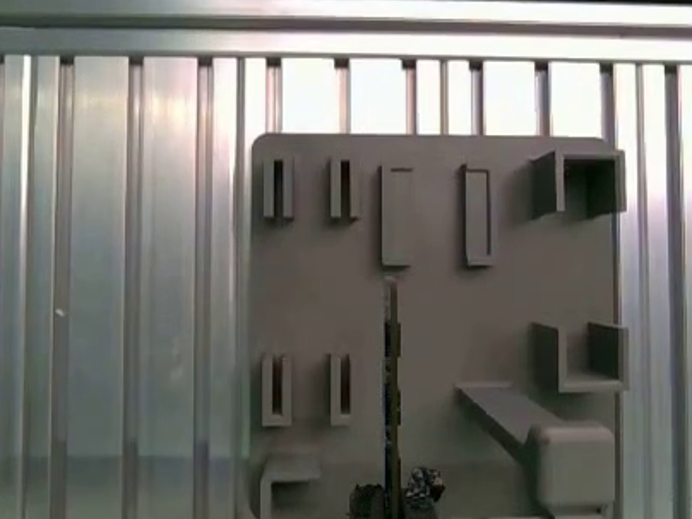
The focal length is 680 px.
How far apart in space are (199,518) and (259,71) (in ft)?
0.839

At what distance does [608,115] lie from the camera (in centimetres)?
39.9

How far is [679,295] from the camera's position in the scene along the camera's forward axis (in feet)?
1.302

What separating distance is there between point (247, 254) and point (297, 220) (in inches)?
1.36

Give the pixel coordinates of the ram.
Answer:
[393, 360]

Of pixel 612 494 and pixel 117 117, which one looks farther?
pixel 117 117

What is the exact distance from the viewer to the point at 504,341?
15.21 inches

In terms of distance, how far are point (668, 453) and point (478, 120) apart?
0.223m

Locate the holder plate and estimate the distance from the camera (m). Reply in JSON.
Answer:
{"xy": [435, 206], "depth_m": 0.385}

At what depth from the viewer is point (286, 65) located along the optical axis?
38.9 cm

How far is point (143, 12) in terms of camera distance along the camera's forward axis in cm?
38.4

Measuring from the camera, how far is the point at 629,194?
1.300ft

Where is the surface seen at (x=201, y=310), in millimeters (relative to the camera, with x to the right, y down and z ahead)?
(-82, 29, 385)

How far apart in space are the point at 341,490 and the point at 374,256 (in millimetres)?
132

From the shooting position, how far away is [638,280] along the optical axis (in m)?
0.395

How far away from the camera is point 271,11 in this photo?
38.7 centimetres

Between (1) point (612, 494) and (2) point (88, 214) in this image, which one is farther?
(2) point (88, 214)

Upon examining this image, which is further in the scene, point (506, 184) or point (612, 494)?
point (506, 184)

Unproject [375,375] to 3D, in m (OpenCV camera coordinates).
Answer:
(0.017, 0.065, 0.383)
